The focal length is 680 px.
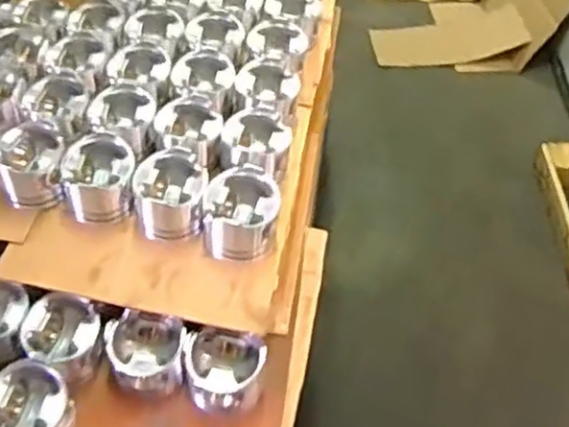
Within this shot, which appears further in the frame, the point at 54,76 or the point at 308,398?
the point at 308,398

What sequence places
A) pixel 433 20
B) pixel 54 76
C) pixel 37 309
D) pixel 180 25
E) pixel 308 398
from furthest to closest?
1. pixel 433 20
2. pixel 308 398
3. pixel 180 25
4. pixel 54 76
5. pixel 37 309

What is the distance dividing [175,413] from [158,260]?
8.93 inches

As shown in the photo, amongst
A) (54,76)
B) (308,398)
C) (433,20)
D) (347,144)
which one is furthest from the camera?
(433,20)

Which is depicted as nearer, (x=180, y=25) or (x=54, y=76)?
(x=54, y=76)

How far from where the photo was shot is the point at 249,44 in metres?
1.246

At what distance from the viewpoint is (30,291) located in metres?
1.021

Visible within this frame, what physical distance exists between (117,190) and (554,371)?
1026 mm

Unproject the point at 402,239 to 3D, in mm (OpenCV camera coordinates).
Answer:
(302, 65, 1811)

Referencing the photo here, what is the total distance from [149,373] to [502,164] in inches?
53.43

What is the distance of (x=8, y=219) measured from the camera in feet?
3.502

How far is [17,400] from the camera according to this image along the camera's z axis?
956mm

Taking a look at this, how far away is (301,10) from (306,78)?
141 mm

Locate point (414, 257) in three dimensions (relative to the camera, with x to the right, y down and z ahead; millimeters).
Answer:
(325, 109, 1765)

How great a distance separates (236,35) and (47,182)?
1.487 feet

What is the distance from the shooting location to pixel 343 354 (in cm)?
167.3

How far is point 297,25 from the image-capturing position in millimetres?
1295

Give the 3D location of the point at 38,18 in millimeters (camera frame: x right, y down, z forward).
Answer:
(-485, -384, 1287)

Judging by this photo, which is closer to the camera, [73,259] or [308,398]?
[73,259]

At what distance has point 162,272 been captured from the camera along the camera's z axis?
3.293ft

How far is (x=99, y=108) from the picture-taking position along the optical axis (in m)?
1.109

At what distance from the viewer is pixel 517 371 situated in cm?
155.3

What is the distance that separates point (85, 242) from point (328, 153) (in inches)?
43.47
